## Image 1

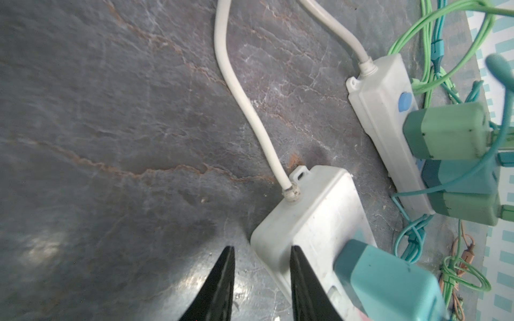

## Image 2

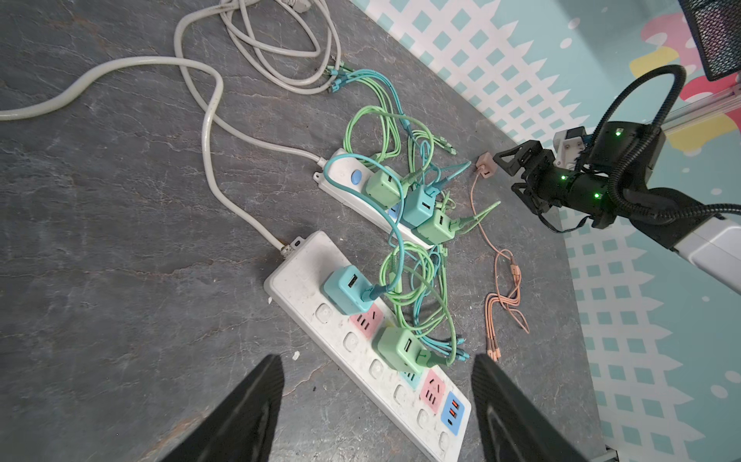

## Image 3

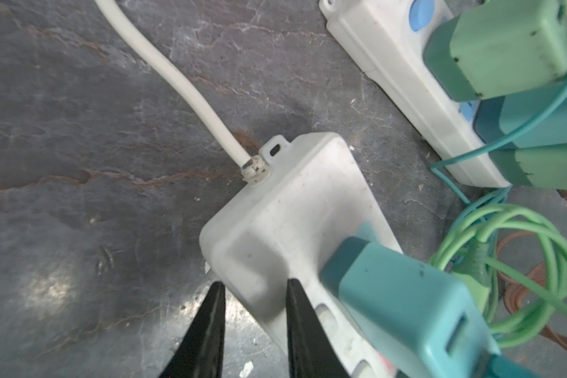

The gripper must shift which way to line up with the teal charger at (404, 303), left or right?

Right.

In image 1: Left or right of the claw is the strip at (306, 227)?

Right.

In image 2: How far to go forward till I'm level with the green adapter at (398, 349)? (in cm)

11.2 cm.

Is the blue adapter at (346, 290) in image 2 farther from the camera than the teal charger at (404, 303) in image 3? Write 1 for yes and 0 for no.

1

